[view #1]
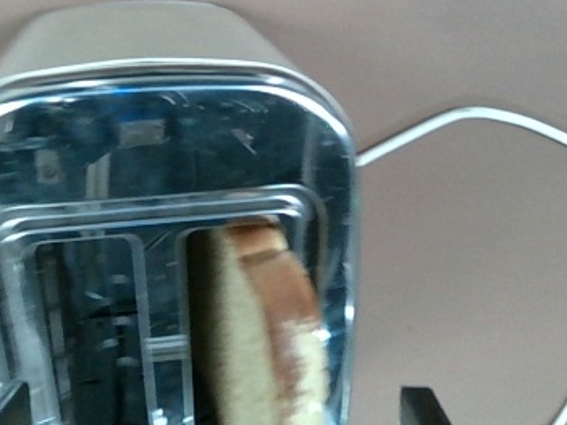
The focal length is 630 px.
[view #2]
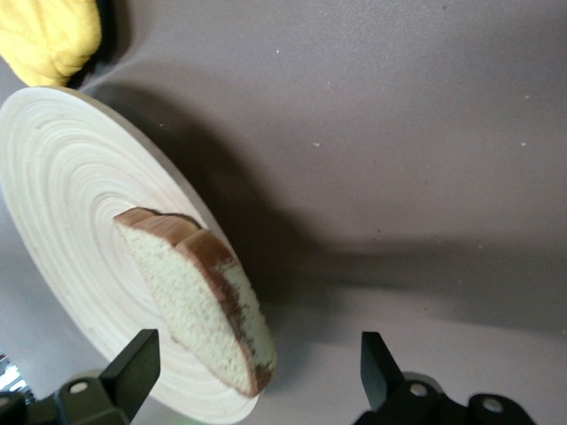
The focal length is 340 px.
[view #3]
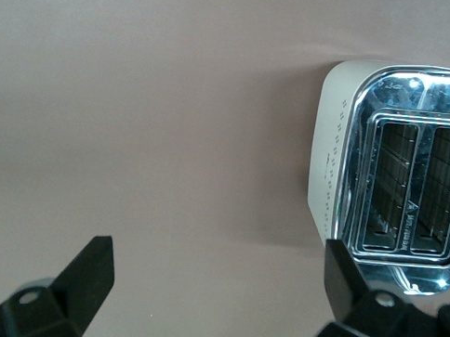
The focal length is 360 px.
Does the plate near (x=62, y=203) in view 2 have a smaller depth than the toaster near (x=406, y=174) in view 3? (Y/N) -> Y
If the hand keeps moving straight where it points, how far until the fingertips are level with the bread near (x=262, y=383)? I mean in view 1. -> 4.6 cm
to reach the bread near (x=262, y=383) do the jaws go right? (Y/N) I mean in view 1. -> Y
